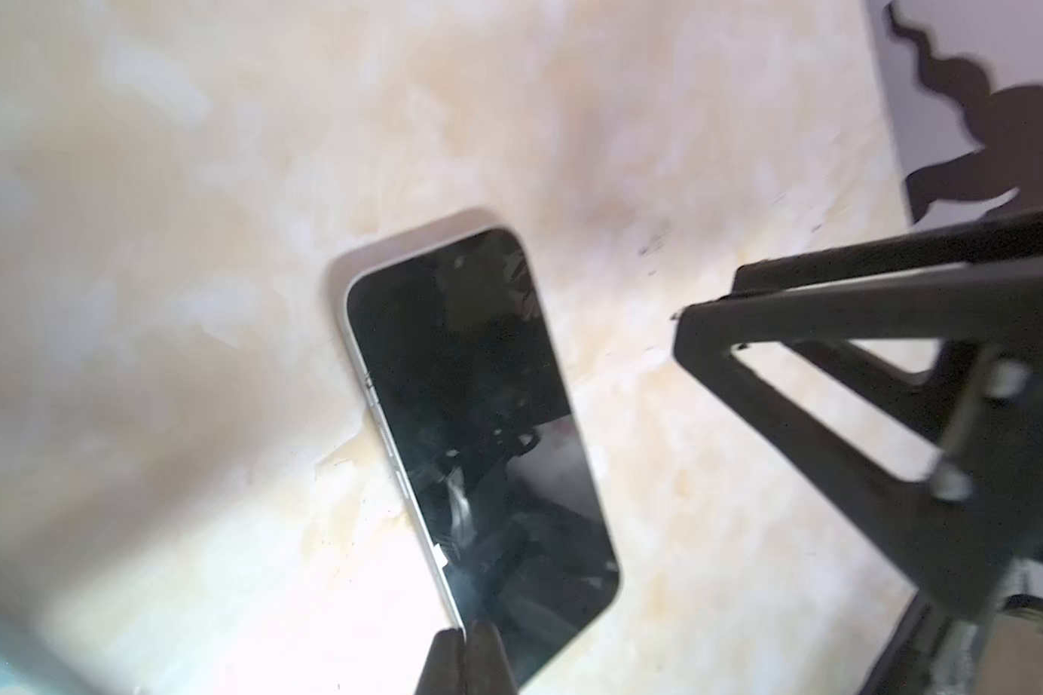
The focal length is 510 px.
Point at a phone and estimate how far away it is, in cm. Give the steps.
Position in the image: (447, 336)
Endpoints: (412, 232), (562, 647)
Size in the image = √((562 - 412)² + (647 - 232)²) = 441 px
True size ≈ 15.2 cm
Depth = focal length · true size / size in the image = 510 · 15.2 / 441 = 17.6 cm
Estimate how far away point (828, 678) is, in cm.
29.9
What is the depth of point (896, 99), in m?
0.402
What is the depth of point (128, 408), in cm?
12.8
